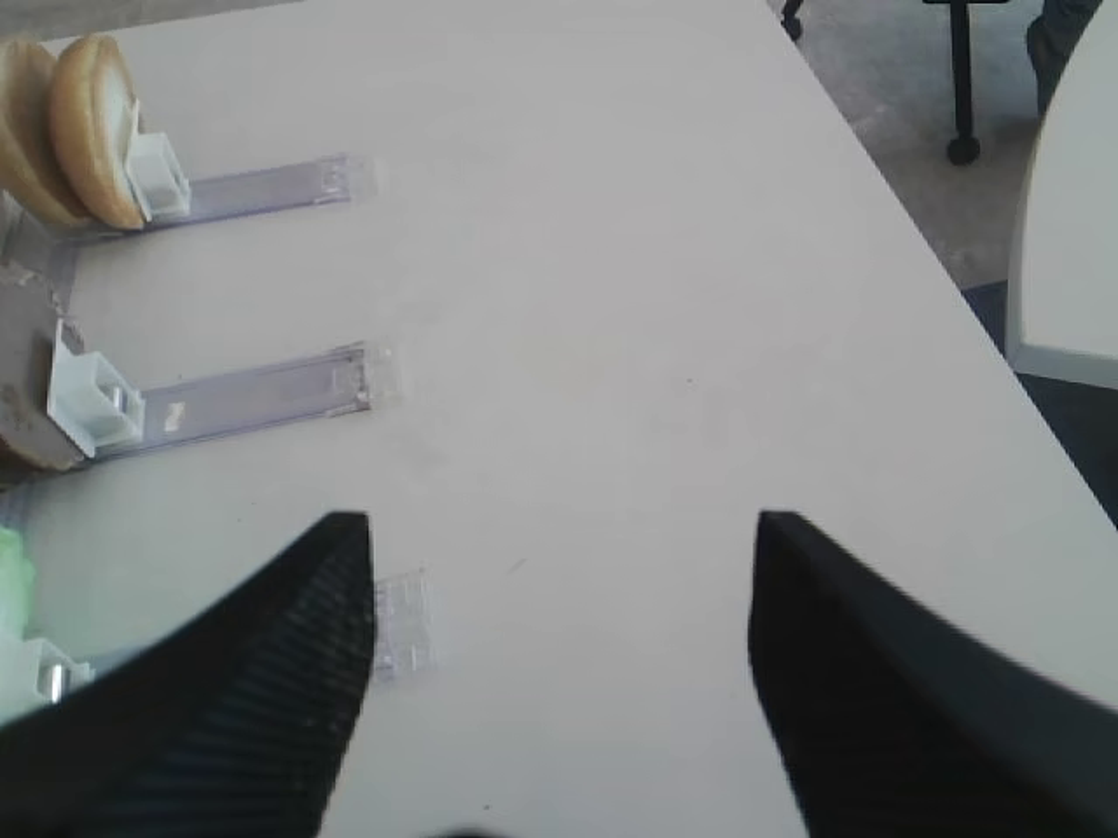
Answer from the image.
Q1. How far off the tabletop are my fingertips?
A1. 198 millimeters

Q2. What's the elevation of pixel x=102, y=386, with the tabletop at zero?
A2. 26 millimeters

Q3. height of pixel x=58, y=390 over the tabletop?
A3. 46 millimeters

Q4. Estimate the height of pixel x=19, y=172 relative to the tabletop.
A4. 63 millimeters

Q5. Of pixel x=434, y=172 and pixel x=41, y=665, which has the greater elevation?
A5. pixel x=41, y=665

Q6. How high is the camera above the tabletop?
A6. 311 millimeters

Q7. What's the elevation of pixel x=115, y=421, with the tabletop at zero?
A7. 16 millimeters

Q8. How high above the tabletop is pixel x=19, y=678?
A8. 43 millimeters

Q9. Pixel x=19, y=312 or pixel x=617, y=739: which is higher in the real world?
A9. pixel x=19, y=312

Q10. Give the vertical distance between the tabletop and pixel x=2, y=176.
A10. 61 millimeters

